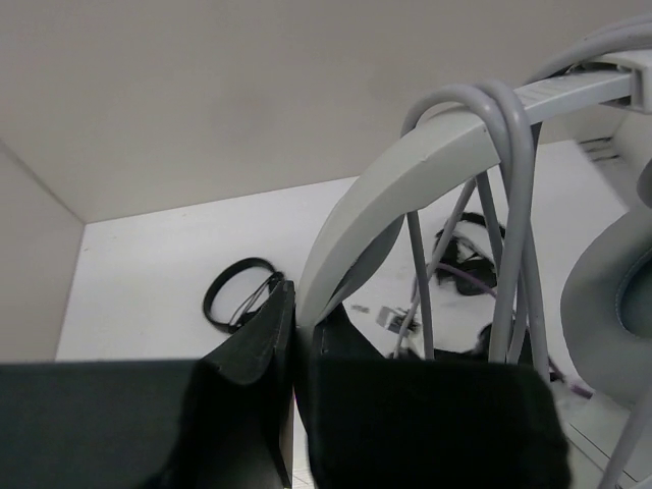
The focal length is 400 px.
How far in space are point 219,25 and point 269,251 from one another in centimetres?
39.4

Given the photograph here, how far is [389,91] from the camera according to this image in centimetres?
70.8

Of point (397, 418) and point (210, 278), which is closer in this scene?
point (397, 418)

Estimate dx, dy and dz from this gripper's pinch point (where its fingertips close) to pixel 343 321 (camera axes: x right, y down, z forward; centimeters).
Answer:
(1.1, 0.2, -4.7)

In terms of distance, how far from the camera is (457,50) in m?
0.663

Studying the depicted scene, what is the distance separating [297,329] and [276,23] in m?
0.590

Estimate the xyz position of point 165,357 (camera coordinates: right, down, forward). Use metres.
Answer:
(-0.276, 0.187, 0.684)

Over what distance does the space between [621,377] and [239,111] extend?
663 mm

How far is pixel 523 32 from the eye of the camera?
2.143ft

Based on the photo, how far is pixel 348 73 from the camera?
66.9 centimetres

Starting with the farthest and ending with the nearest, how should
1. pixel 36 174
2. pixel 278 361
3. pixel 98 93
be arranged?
pixel 36 174
pixel 98 93
pixel 278 361

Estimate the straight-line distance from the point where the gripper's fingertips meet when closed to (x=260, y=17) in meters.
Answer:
0.552

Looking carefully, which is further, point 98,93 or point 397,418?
point 98,93

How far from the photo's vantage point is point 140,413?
3.2cm

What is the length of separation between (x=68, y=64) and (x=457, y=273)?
684 mm

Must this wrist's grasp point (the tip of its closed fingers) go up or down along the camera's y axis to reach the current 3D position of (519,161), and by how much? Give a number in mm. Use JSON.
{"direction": "up", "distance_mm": 33}

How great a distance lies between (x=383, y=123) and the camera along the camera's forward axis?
2.527 feet

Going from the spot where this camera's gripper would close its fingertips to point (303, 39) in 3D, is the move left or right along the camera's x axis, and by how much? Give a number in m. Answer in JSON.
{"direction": "left", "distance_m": 0.029}

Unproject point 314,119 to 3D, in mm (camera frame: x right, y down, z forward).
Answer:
(-22, -236, 736)

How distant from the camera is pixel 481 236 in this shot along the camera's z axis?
30.07 inches

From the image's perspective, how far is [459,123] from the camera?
8.1 cm

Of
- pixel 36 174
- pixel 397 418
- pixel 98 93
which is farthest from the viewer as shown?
pixel 36 174

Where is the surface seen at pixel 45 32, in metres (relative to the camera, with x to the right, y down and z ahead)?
(-0.384, -0.295, 0.541)

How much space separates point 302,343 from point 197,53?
615mm

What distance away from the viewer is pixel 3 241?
0.644 meters

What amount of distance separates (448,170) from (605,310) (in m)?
0.145

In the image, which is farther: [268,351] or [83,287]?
[83,287]
